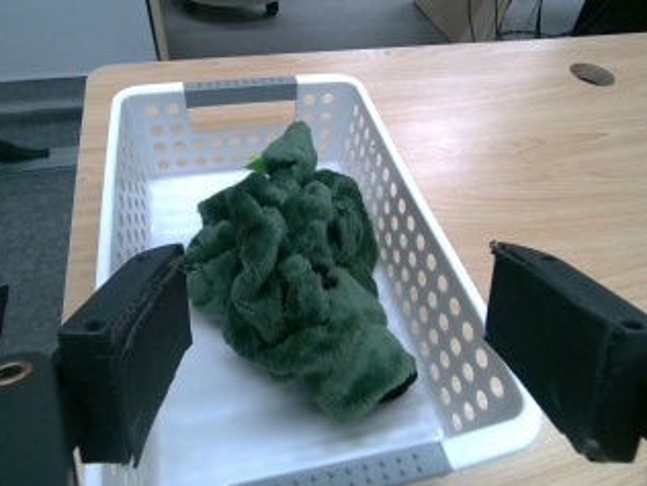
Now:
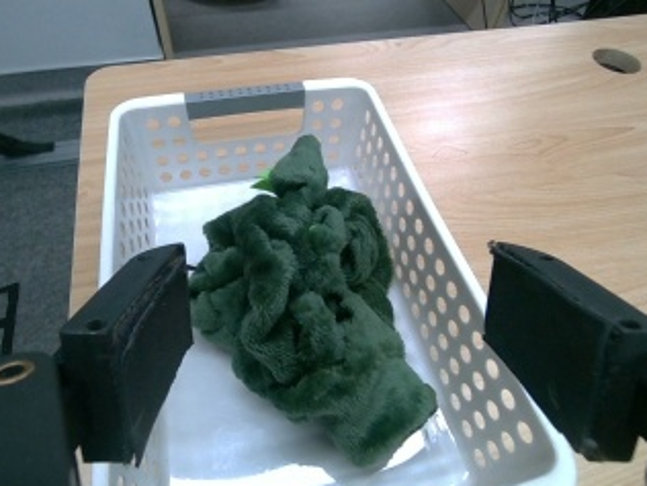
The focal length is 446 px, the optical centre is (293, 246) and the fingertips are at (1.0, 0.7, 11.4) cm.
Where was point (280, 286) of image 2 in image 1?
[270, 245]
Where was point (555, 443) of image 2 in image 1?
[522, 392]
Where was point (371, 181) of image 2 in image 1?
[358, 170]
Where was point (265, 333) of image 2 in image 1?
[254, 290]
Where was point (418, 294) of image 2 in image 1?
[401, 272]
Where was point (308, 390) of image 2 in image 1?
[294, 347]
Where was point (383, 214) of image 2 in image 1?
[369, 200]
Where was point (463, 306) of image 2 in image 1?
[442, 276]
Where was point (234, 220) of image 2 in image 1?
[227, 194]
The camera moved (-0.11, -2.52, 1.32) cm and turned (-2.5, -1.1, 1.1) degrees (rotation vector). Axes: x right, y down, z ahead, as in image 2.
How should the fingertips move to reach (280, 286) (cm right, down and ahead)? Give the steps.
Same point in image 1: (270, 245)
Lens distortion: small
Without the rotation = (270, 245) rotated by (2.5, 1.1, -1.1) degrees = (278, 226)
Shift in y = 226 - 286 = -60 px
Pixels from centre = 226 - 246 = -20 px
Depth = (focal length × move down - pixels from centre × move ahead) / shift = (446 × (-2.52) - (-20) × 1.32) / (-60) = (-1123.92 - (-26.4)) / (-60) = -1097.52 / (-60) = 18.3 cm
Right of the camera = (x - centre x) × depth / focal length = (280 - 293) × 18.3 / 446 = -0.5 cm
Down from the camera = (y - centre y) × depth / focal length = (286 - 246) × 18.3 / 446 = 1.6 cm
From the fingertips = (right, down, depth) - fingertips = (-0.5, 1.6, 18.3) - (1.0, 0.7, 11.4) = (-1.5, 0.9, 6.9) cm
Between the fingers? no
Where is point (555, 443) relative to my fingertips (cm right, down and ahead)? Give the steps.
Same point in image 1: (522, 392)
Lens distortion: small
Without the rotation = (522, 392) rotated by (2.5, 1.1, -1.1) degrees = (532, 368)
Shift in y = 368 - 443 = -75 px
Pixels from centre = 368 - 246 = 122 px
Depth = (focal length × move down - pixels from centre × move ahead) / shift = (446 × (-2.52) - 122 × 1.32) / (-75) = (-1123.92 - 161.04) / (-75) = -1284.96 / (-75) = 17.1 cm
Right of the camera ≈ 10.2 cm
Down from the camera ≈ 7.7 cm
From the fingertips = (right, down, depth) - fingertips = (10.2, 7.7, 17.1) - (1.0, 0.7, 11.4) = (9.2, 7.0, 5.7) cm
Between the fingers? no
